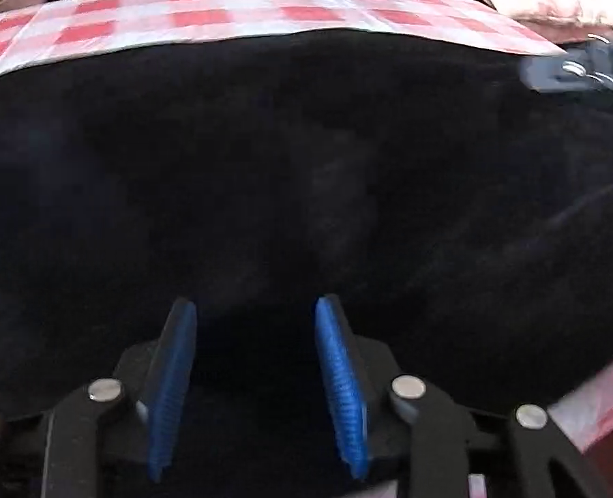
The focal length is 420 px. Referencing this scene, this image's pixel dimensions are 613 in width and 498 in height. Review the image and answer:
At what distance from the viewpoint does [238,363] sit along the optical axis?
0.385 ft

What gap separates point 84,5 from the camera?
369 millimetres

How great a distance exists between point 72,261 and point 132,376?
67 mm

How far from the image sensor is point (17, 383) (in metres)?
0.097

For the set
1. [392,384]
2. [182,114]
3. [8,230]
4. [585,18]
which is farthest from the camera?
[585,18]

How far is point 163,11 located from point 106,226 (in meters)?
0.314

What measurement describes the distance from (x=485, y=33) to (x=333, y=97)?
1.058 ft

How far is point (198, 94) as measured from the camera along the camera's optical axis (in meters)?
0.193

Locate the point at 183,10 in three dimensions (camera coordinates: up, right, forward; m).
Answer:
(0.229, -0.115, 0.348)

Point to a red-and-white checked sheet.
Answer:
(258, 15)

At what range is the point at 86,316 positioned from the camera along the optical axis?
0.117 metres

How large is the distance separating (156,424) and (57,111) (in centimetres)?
17.8

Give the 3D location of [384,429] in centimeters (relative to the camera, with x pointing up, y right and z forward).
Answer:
(-3.3, 1.5, 7.2)

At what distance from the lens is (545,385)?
0.121 m

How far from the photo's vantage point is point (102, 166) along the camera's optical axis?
155mm

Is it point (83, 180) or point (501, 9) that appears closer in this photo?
point (83, 180)

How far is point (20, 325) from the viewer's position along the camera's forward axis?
0.109 meters

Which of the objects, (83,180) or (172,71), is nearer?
(83,180)
